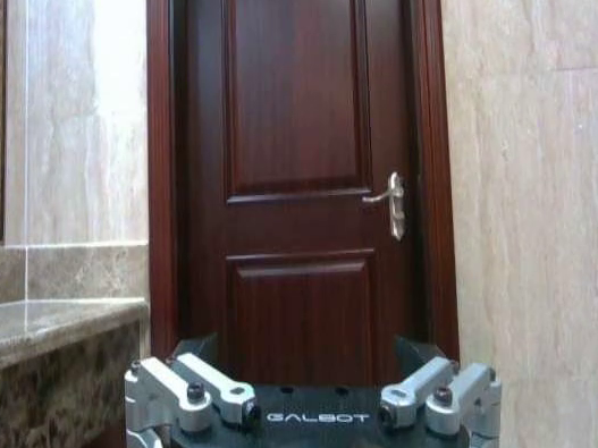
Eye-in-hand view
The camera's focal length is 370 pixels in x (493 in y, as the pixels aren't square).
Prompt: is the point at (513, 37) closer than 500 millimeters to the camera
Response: No

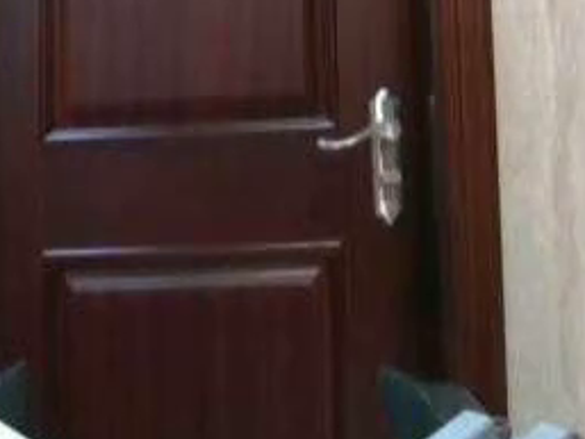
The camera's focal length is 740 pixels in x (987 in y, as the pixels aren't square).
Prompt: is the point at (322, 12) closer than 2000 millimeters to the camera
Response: Yes

